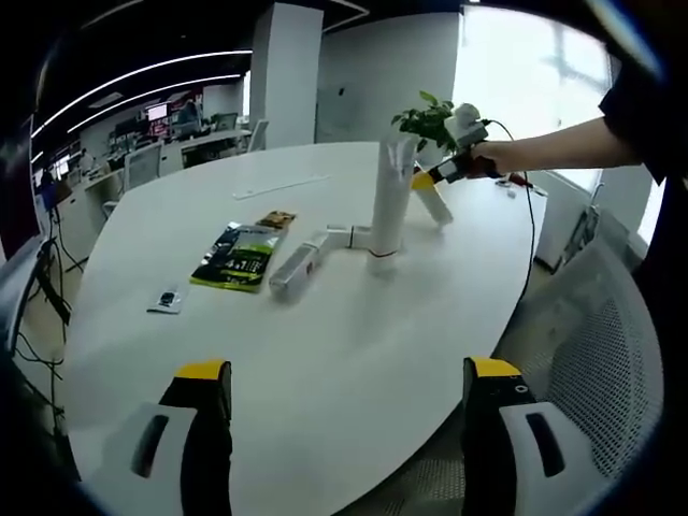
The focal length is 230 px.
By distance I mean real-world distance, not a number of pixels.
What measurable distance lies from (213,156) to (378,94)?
2.555 meters

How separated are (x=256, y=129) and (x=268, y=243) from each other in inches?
66.57

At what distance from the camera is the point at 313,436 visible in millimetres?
144

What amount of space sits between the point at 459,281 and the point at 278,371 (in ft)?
0.904

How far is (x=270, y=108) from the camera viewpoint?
7.466ft

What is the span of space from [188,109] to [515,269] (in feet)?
16.583

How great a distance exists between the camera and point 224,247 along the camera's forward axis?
33.1 cm

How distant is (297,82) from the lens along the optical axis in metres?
2.239

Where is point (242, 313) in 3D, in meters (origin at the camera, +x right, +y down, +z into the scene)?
(-0.125, 0.065, 0.242)

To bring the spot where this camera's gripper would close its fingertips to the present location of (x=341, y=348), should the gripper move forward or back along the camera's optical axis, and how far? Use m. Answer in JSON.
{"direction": "forward", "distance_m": 0.095}

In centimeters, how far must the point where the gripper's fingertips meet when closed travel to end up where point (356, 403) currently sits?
9.3

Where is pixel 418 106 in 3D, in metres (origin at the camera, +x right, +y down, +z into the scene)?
(0.838, -1.799, 2.185)

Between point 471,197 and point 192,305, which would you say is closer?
point 192,305

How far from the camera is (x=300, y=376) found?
0.190 metres

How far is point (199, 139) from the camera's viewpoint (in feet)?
6.463

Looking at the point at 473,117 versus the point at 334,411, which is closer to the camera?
the point at 334,411

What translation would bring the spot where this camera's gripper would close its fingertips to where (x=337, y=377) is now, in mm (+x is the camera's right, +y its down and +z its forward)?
(-8, 62, 68)

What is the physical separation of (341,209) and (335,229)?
0.139 metres

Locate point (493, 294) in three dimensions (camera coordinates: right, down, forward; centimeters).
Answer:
(22.3, 5.5, 29.5)

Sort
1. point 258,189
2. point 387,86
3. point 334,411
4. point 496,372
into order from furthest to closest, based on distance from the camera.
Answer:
point 387,86
point 258,189
point 334,411
point 496,372

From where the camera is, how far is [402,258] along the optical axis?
1.152 feet

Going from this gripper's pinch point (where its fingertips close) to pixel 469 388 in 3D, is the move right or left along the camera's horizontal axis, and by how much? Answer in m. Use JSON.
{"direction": "right", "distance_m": 0.057}

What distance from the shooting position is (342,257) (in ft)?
1.121

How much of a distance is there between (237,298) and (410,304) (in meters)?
0.218

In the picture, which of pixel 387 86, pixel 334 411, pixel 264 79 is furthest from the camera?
pixel 387 86

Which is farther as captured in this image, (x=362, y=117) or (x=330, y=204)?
(x=362, y=117)

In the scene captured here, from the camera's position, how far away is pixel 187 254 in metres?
0.318
